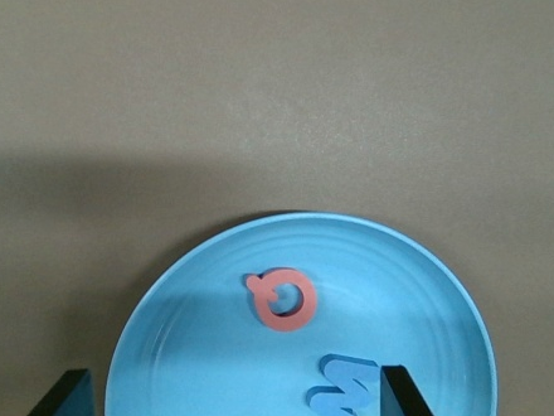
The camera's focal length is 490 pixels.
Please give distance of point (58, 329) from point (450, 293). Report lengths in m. about 0.203 m
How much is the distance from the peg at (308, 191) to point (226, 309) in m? I'd need a view that shows the peg, and this one doesn't.
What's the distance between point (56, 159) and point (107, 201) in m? about 0.033 m
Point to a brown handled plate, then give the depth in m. The camera can't see the brown handled plate from here.
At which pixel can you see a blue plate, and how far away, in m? (179, 395), 0.252 m
